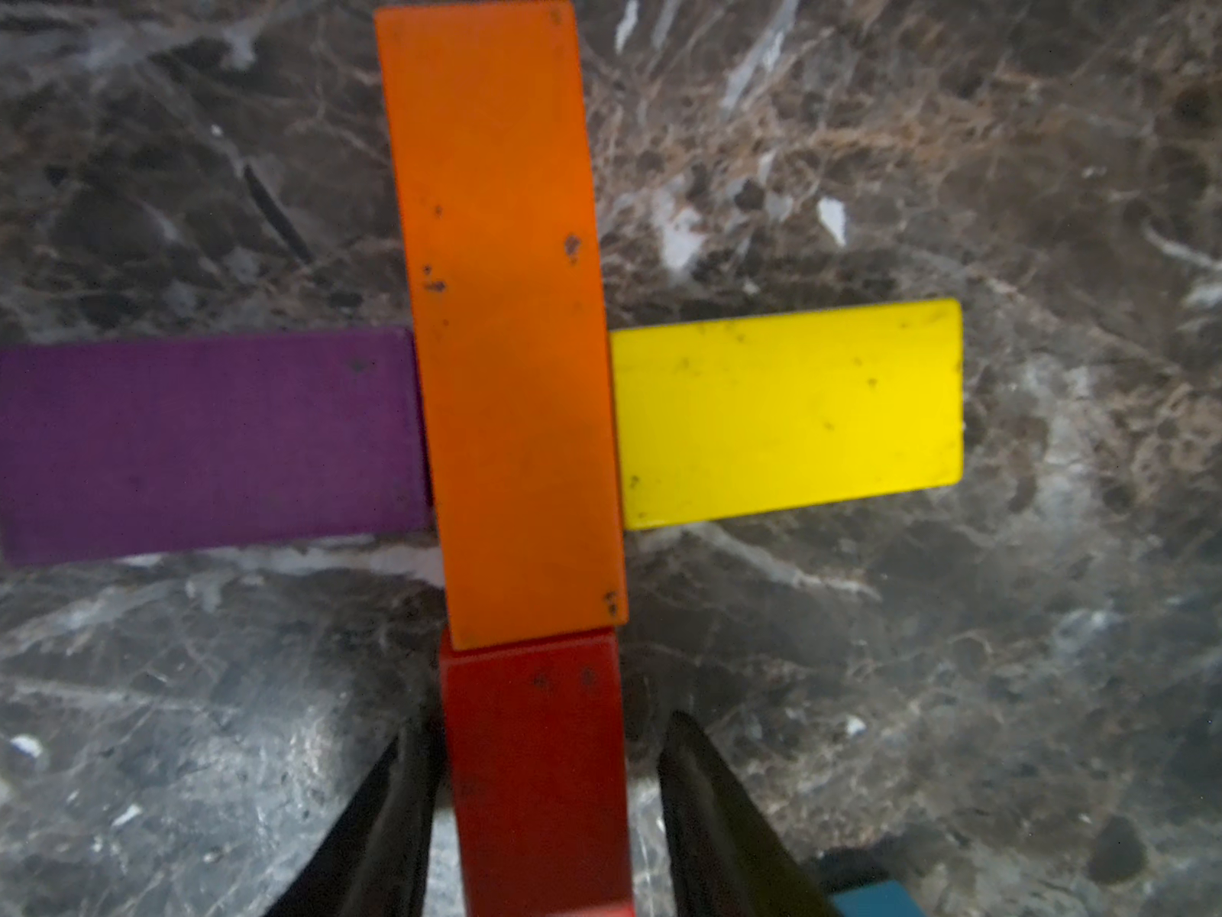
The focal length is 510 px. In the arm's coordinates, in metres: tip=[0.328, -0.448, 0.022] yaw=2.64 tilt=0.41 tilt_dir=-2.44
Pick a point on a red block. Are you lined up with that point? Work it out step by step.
Red block: at (535, 792)
Spot straight below the gripper: (539, 735)
Error right in the picture ≈ -0.002 m
Error up in the picture ≈ -0.002 m
Picture right, in the arm's axes = (cos(yaw), sin(yaw)) = (cos(2.64), sin(2.64)) = (-0.877, 0.481)
Picture up, in the arm's axes = (-sin(yaw), cos(yaw)) = (-0.481, -0.877)
Move = error right × picture right + error up × picture up = -0.002 × (-0.877, 0.481) + (-0.002) × (-0.481, -0.877) = (0.003, 0.001) m
Target = tip + move = (0.328, -0.448) + (0.003, 0.001) = (0.331, -0.447) m
Length of the move = √(0.003² + 0.001²) = 0.003 m
Lined up (within 0.02 m)? 0.003 < 0.02, so yes
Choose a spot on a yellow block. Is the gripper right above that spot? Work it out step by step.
Yellow block: at (787, 414)
Spot straight below the gripper: (539, 735)
Error right in the picture ≈ 0.039 m
Error up in the picture ≈ 0.056 m
Picture right, in the arm's axes = (cos(yaw), sin(yaw)) = (cos(2.64), sin(2.64)) = (-0.877, 0.481)
Picture up, in the arm's axes = (-sin(yaw), cos(yaw)) = (-0.481, -0.877)
Move = error right × picture right + error up × picture up = 0.039 × (-0.877, 0.481) + 0.056 × (-0.481, -0.877) = (-0.061, -0.030) m
Target = tip + move = (0.328, -0.448) + (-0.061, -0.030) = (0.267, -0.478) m
Length of the move = √((-0.061)² + (-0.030)²) = 0.068 m
Lined up (within 0.02 m)? 0.068 ≥ 0.02, so no
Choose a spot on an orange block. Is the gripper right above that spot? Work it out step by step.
Orange block: at (500, 319)
Spot straight below the gripper: (539, 735)
Error right in the picture ≈ -0.007 m
Error up in the picture ≈ 0.069 m
Picture right, in the arm's axes = (cos(yaw), sin(yaw)) = (cos(2.64), sin(2.64)) = (-0.877, 0.481)
Picture up, in the arm's axes = (-sin(yaw), cos(yaw)) = (-0.481, -0.877)
Move = error right × picture right + error up × picture up = -0.007 × (-0.877, 0.481) + 0.069 × (-0.481, -0.877) = (-0.027, -0.064) m
Target = tip + move = (0.328, -0.448) + (-0.027, -0.064) = (0.301, -0.512) m
Length of the move = √((-0.027)² + (-0.064)²) = 0.069 m
Lined up (within 0.02 m)? 0.069 ≥ 0.02, so no
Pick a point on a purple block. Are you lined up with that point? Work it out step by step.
Purple block: at (198, 445)
Spot straight below the gripper: (539, 735)
Error right in the picture ≈ -0.050 m
Error up in the picture ≈ 0.052 m
Picture right, in the arm's axes = (cos(yaw), sin(yaw)) = (cos(2.64), sin(2.64)) = (-0.877, 0.481)
Picture up, in the arm's axes = (-sin(yaw), cos(yaw)) = (-0.481, -0.877)
Move = error right × picture right + error up × picture up = -0.050 × (-0.877, 0.481) + 0.052 × (-0.481, -0.877) = (0.019, -0.070) m
Target = tip + move = (0.328, -0.448) + (0.019, -0.070) = (0.347, -0.518) m
Length of the move = √(0.019² + (-0.070)²) = 0.073 m
Lined up (within 0.02 m)? 0.073 ≥ 0.02, so no
